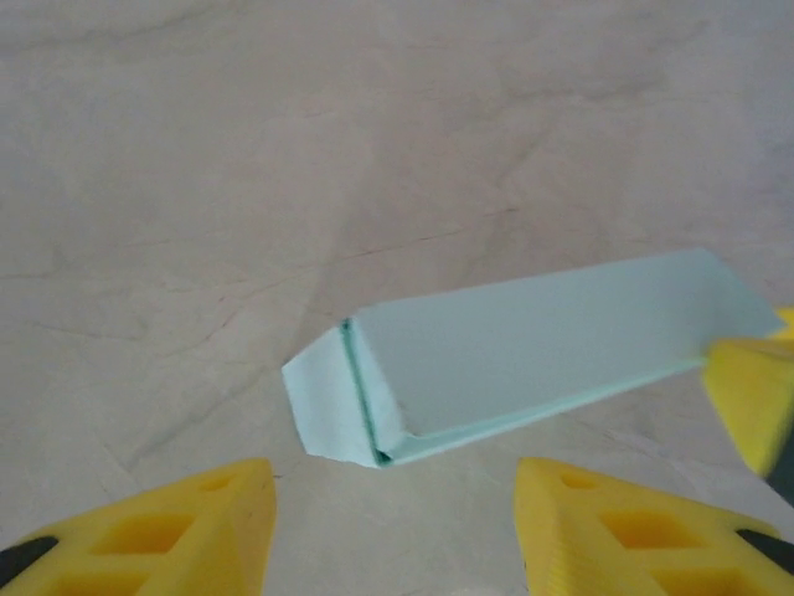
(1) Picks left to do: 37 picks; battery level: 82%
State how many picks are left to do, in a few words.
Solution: 37 picks
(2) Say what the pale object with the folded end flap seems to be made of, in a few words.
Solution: Paper or thin cardboard
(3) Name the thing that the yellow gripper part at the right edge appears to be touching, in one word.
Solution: Box
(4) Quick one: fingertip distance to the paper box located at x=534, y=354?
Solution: roughly 0.062 m
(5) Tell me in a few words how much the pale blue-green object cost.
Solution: Can't tell from the photo
